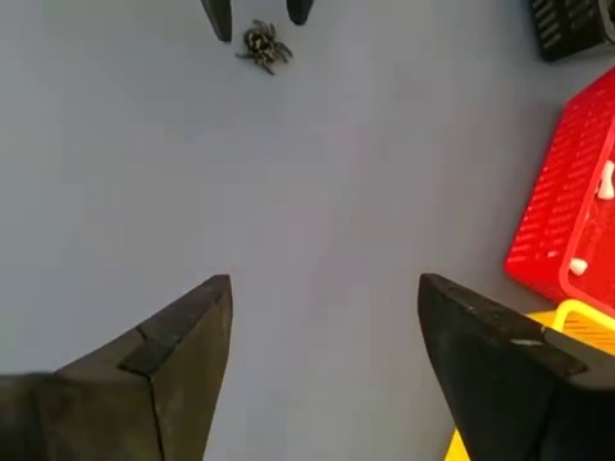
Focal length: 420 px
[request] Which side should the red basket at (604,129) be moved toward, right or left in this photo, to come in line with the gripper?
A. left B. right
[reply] A. left
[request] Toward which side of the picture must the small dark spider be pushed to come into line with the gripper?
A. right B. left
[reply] A. right
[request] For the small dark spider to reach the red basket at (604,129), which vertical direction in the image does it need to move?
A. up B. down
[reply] B. down
